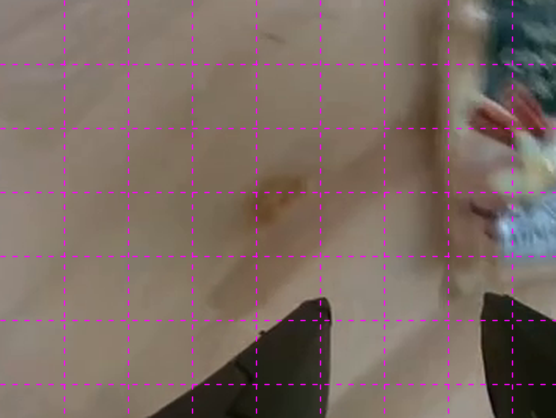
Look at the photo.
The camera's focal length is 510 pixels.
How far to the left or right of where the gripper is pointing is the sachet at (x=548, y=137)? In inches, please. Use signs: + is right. +1.6
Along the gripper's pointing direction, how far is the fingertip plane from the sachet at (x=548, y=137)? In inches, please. 1.5
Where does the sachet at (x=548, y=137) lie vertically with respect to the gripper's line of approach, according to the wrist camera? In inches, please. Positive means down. -1.2
